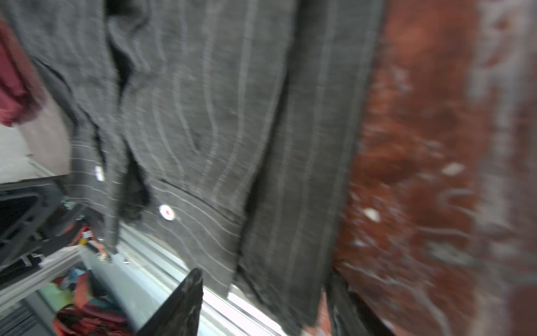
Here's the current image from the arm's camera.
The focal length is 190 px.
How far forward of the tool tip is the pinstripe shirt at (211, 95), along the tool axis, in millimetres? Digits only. 17
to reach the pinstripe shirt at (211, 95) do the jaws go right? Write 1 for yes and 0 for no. 0
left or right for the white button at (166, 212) left
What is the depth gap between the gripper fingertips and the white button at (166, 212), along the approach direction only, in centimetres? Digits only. 4.8
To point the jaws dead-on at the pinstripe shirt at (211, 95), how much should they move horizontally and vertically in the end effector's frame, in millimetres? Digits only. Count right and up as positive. -18, 78
